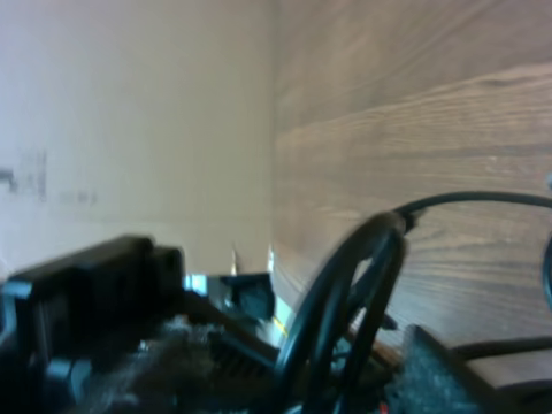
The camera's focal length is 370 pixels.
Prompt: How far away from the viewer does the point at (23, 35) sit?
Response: ~799 mm

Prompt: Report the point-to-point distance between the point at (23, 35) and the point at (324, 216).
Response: ~716 mm

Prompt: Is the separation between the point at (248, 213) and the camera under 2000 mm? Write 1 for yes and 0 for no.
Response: 1

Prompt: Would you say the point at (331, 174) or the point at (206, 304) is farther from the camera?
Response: The point at (331, 174)

